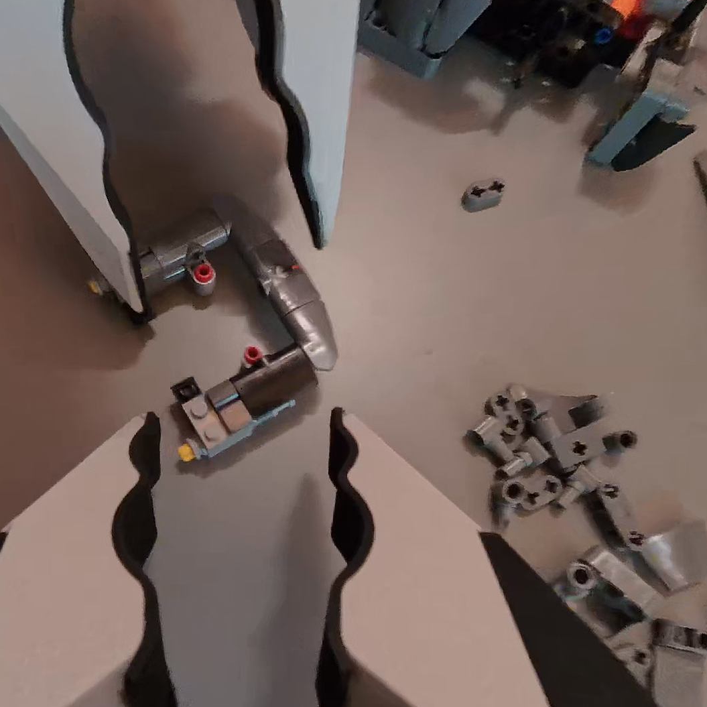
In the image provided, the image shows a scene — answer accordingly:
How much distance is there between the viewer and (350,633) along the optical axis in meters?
0.069

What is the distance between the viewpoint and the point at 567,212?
0.761 ft

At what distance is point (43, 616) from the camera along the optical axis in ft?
0.203

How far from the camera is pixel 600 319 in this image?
21.8 cm

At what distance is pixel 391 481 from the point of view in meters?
0.105

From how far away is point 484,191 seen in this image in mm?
222

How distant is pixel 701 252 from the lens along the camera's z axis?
0.238m

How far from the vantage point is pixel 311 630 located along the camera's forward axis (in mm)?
152

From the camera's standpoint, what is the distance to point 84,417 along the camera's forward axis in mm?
160
